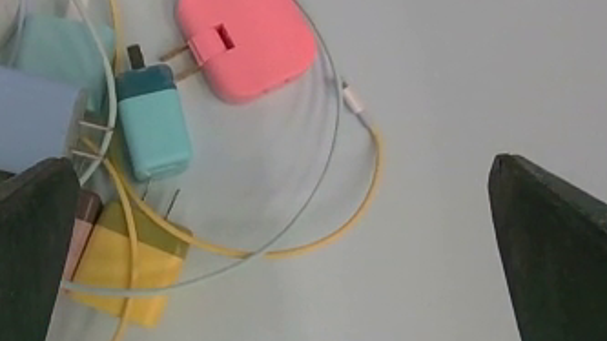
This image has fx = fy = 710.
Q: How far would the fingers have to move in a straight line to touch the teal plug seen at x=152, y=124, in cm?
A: 16.2
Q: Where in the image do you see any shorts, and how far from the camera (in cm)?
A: Not in the image
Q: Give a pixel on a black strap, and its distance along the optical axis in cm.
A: Black strap not found
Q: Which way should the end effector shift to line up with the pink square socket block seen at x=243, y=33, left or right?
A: left
